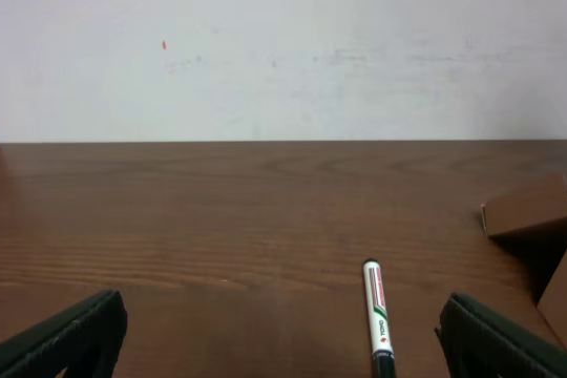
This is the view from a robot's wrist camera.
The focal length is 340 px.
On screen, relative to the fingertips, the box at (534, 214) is higher.
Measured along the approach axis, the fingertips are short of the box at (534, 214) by 18.7 cm.
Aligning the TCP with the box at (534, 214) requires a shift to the right.
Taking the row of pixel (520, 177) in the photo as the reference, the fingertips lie below it.
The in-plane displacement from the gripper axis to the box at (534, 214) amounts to 22.5 cm to the right and 7.8 cm down.
